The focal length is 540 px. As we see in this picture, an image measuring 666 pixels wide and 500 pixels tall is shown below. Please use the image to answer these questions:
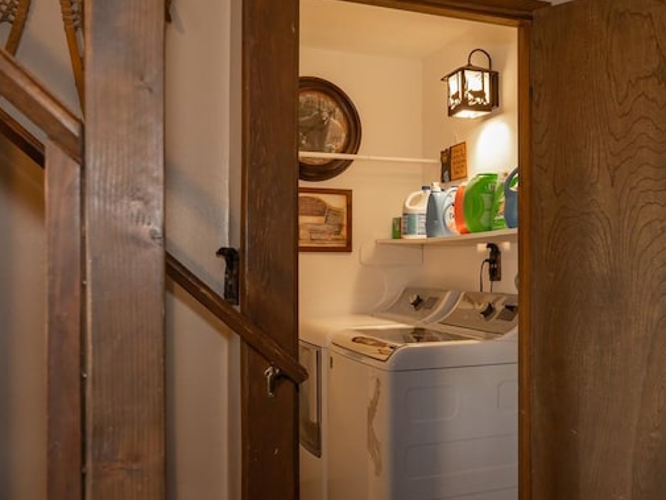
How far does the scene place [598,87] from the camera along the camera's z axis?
168cm

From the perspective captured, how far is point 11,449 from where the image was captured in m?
1.43

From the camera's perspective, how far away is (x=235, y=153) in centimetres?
155

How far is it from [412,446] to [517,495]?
467mm

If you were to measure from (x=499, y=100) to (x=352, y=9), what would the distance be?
88cm

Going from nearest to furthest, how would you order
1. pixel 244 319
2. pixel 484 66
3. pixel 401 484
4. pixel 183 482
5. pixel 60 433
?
pixel 60 433 → pixel 244 319 → pixel 183 482 → pixel 401 484 → pixel 484 66

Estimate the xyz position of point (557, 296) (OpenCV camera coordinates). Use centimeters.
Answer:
(72, 15, 178)

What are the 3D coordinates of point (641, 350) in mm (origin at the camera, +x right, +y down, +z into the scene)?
(881, 287, 1589)

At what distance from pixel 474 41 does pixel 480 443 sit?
6.69 feet

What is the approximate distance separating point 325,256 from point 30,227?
6.27 ft

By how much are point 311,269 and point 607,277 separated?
1.78 metres

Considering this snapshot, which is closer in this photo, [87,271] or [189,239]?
[87,271]

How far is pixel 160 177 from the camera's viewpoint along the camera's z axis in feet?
2.06

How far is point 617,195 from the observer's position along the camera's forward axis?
5.39ft

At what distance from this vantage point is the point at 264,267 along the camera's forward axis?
1438mm

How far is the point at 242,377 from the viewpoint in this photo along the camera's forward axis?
1.45 meters

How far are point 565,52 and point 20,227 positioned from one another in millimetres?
1717

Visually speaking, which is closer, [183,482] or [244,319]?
[244,319]

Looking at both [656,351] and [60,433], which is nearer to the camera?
[60,433]

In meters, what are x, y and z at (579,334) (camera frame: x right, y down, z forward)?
(0.76, 0.26, 1.72)

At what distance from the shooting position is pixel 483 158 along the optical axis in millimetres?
2903

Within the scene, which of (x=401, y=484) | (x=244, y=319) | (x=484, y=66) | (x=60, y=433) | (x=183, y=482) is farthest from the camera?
(x=484, y=66)

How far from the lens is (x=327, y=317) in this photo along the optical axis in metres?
3.09
